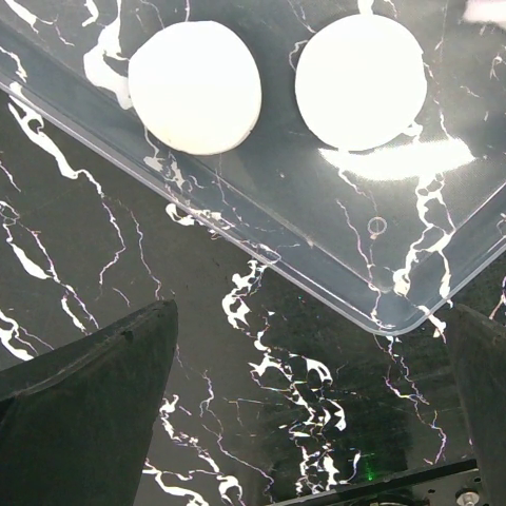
Is the gripper going to be short of the dough at (195, 89) even after moving 70 mm in the direction it points? -> Yes
How far left or right of the fingertips is the dough at (195, 89) (mm)? -> The horizontal offset in the image from the tool tip to the dough at (195, 89) is 54 mm to the left.
